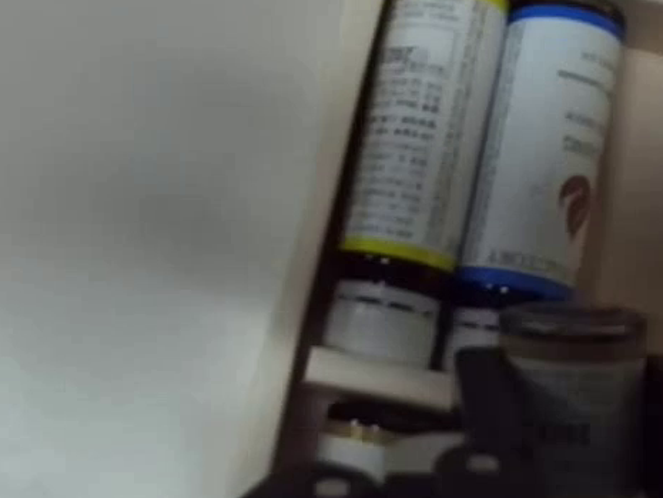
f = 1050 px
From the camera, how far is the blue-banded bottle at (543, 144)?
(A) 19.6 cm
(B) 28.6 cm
(A) 19.6 cm
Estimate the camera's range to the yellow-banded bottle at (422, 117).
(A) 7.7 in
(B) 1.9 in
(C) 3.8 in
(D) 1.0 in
(A) 7.7 in
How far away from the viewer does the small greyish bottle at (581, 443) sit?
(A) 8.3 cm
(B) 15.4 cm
(B) 15.4 cm
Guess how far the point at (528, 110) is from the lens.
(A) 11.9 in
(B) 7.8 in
(B) 7.8 in
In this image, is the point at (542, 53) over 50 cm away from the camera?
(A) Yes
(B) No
(B) No
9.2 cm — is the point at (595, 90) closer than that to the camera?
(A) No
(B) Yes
(A) No
